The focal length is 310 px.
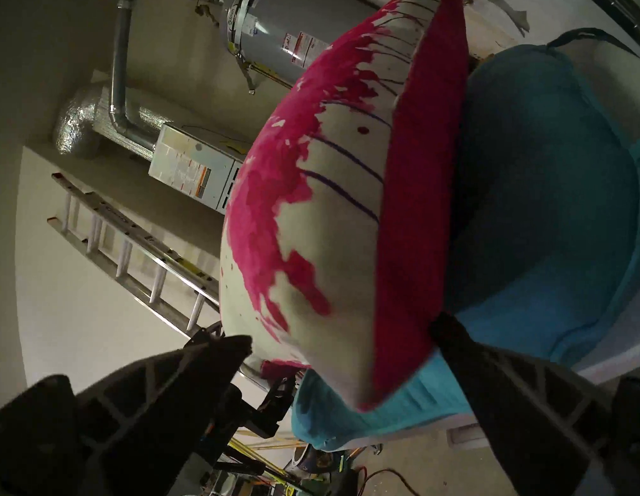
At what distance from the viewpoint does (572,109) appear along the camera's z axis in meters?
0.173

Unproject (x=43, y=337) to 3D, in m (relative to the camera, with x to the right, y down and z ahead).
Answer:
(-2.478, 0.774, 2.420)

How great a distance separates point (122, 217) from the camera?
194.9 centimetres

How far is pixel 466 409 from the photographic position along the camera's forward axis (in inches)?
6.87

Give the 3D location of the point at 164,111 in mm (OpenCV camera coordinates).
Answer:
(-1088, -955, 2099)

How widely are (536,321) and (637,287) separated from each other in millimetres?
56

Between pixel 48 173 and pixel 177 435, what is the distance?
275.3 cm

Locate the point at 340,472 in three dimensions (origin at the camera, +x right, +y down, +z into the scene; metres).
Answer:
(0.121, 1.528, 1.921)

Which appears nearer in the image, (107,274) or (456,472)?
(456,472)

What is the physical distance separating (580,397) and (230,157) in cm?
193.6

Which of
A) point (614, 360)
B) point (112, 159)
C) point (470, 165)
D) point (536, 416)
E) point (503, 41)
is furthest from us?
point (112, 159)

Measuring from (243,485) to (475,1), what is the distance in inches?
152.19

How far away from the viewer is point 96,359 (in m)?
2.376

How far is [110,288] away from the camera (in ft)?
6.931

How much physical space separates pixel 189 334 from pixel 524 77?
2.036 metres

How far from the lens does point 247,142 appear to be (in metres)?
2.339

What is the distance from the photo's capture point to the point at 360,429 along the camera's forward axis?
0.273 m

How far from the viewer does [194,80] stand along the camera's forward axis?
7.805 feet

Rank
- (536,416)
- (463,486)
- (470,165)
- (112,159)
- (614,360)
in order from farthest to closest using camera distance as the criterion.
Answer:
(112,159), (463,486), (470,165), (614,360), (536,416)

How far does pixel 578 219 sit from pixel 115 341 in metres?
2.845

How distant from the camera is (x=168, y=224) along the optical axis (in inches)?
81.71

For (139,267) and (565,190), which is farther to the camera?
(139,267)
